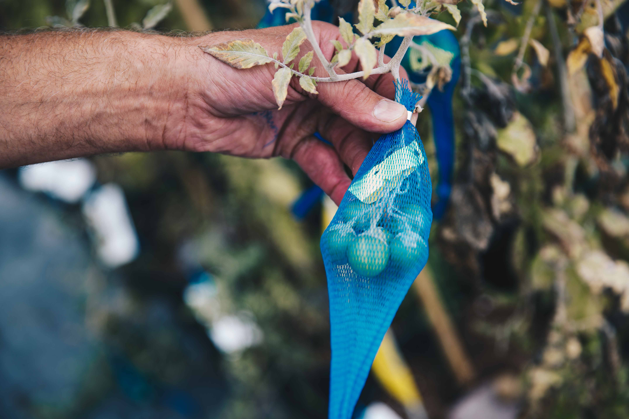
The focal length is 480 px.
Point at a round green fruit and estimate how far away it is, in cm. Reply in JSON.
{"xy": [368, 255], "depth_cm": 34.4}
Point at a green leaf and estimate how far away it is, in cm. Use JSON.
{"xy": [410, 26], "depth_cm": 31.2}
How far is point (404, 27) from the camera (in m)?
0.313
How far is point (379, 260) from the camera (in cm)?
34.4
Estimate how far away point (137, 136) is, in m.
0.503
